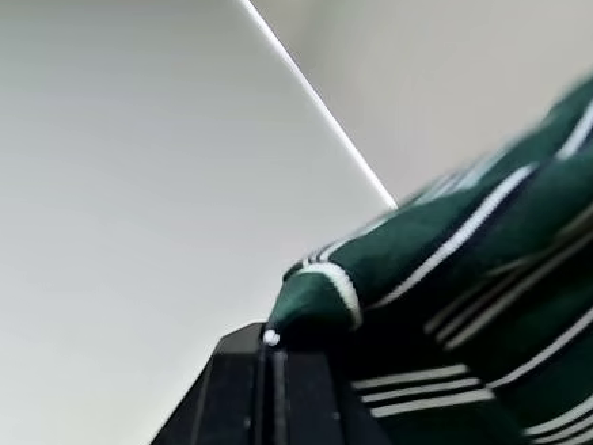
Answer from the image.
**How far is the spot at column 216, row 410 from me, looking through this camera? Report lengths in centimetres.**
roughly 6.0cm

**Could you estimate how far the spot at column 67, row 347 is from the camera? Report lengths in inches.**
roughly 19.5in

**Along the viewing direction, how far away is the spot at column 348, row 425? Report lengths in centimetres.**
roughly 6.1cm

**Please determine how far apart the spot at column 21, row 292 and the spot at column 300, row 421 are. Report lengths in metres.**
roughly 0.580m

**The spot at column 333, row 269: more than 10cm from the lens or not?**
no

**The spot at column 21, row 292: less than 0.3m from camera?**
no

